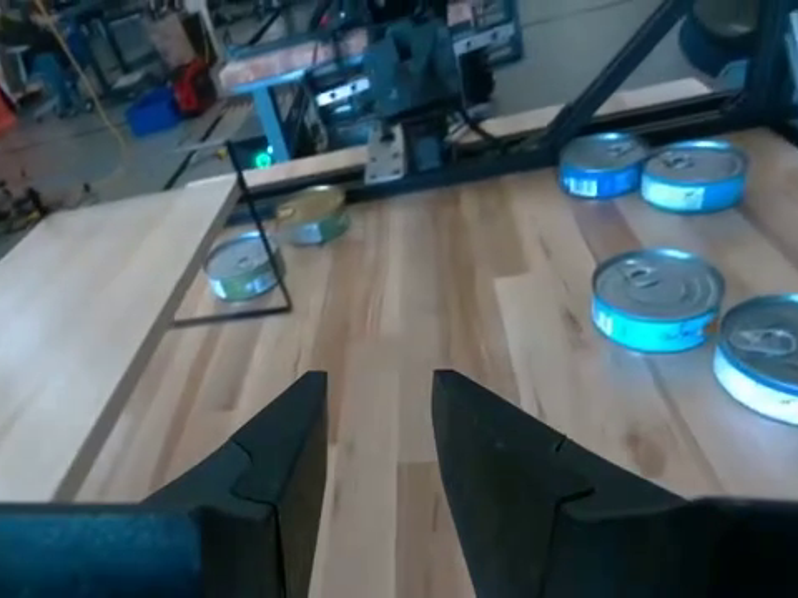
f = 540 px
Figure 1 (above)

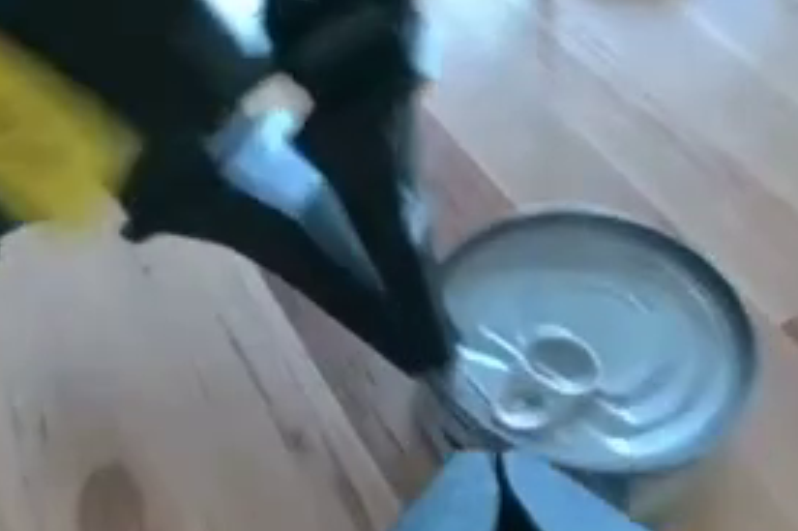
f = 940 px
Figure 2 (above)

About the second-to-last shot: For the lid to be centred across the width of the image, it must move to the left.
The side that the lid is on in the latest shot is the right.
